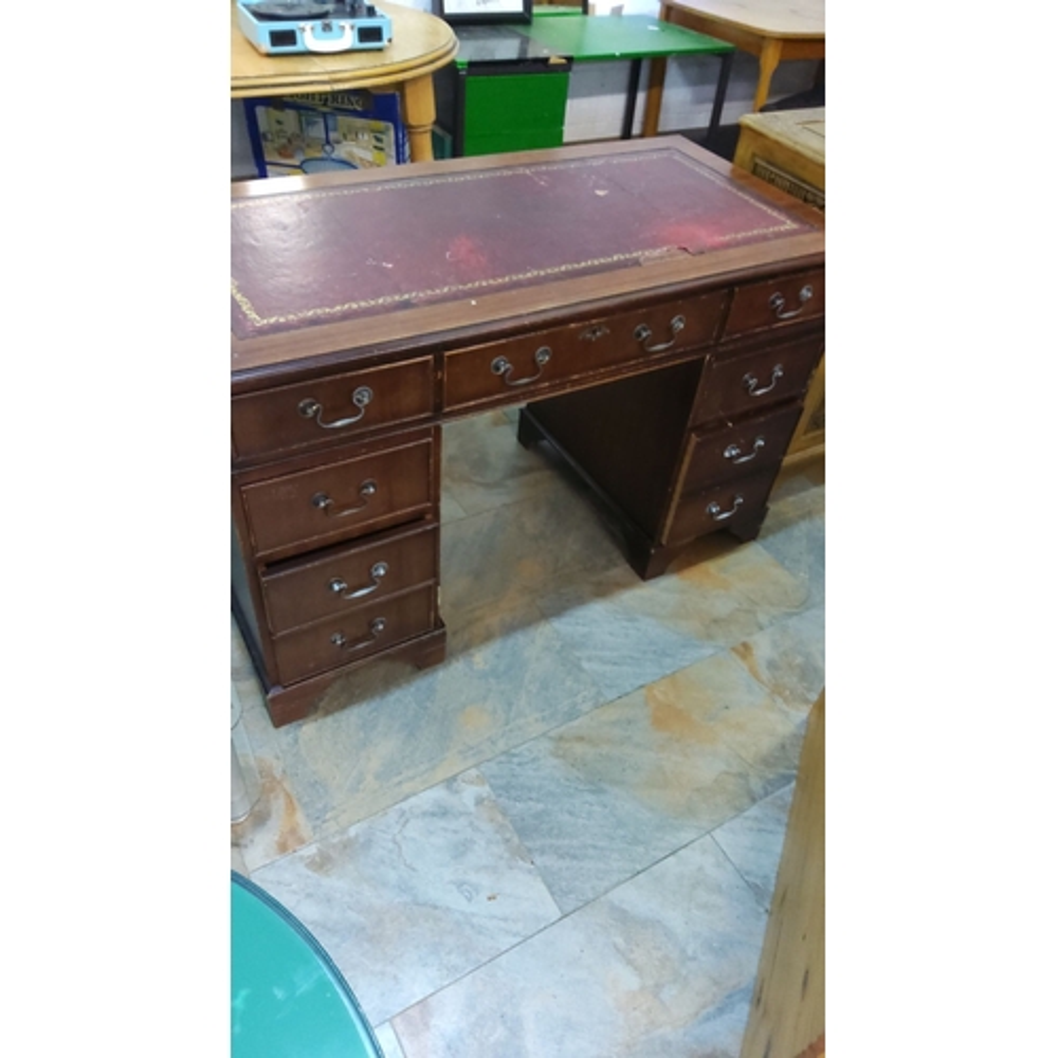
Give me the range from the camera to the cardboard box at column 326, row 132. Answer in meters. 2.858 meters.
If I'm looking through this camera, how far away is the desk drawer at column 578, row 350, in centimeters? 191.9 centimeters.
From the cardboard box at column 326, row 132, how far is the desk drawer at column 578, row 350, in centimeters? 133.1 centimeters.
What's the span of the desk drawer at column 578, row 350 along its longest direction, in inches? 19.6 inches.
